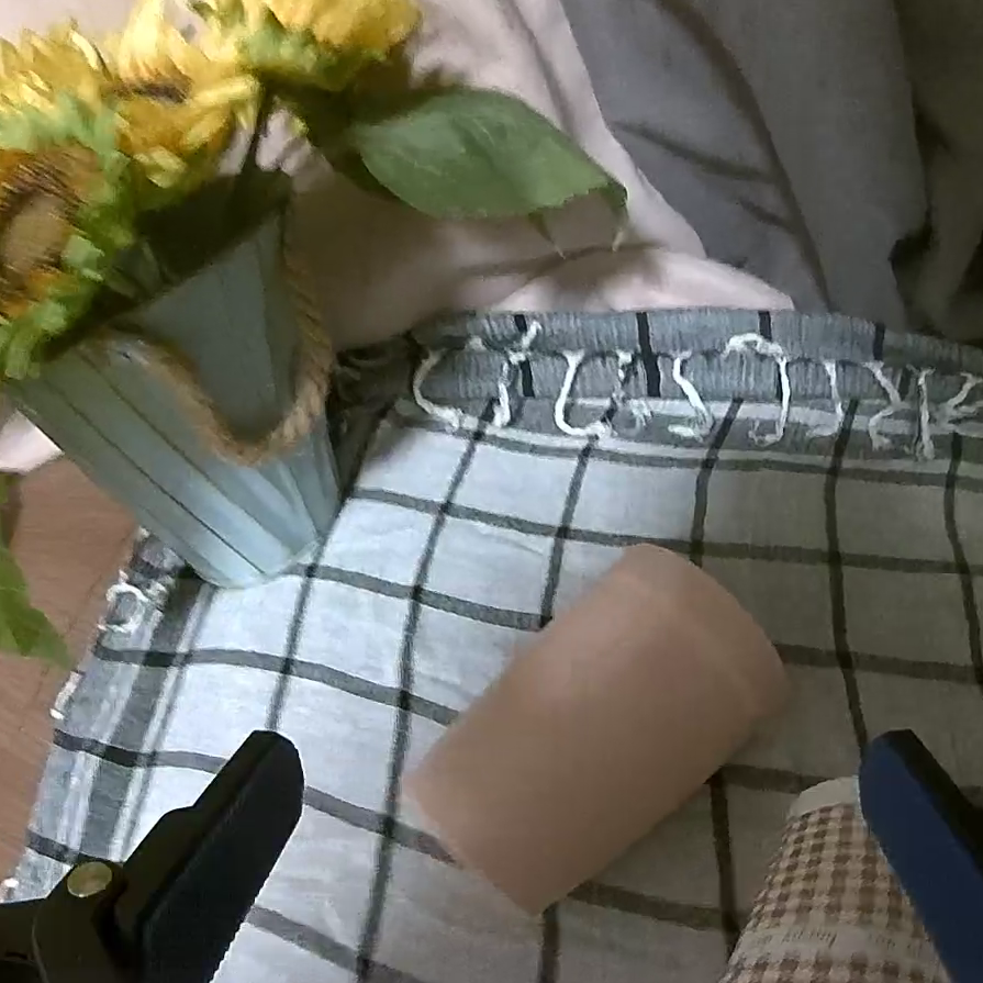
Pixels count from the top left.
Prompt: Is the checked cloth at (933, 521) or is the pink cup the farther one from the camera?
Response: the checked cloth

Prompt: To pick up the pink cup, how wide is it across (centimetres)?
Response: 6.7 centimetres

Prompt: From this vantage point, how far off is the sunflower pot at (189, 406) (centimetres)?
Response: 21.2 centimetres

